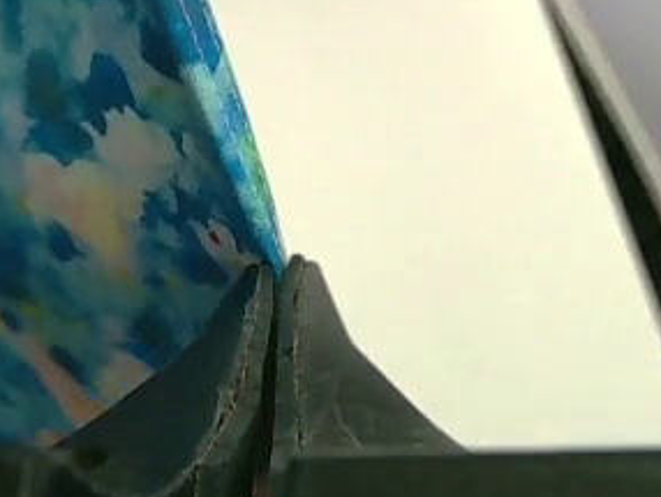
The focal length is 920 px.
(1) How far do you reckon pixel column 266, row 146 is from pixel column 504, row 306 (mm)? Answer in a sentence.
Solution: As the crow flies, pixel column 266, row 146 to pixel column 504, row 306 is 210 millimetres.
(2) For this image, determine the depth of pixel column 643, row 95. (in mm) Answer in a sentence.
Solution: In camera coordinates, pixel column 643, row 95 has a depth of 754 millimetres.
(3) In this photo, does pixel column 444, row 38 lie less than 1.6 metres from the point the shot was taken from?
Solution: Yes
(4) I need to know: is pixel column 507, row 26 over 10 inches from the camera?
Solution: Yes
